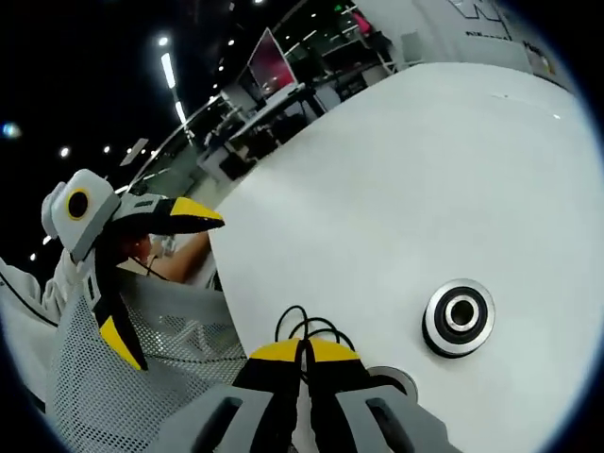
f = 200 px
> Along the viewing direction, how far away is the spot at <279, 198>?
29.6 cm.
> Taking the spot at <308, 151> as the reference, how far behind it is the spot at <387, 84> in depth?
10.2 cm.
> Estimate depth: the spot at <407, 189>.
17.0 cm.
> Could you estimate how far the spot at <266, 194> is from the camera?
33.2 cm.
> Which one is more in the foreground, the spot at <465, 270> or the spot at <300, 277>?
The spot at <465, 270>.
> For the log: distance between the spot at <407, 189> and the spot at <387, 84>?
58.3 cm.
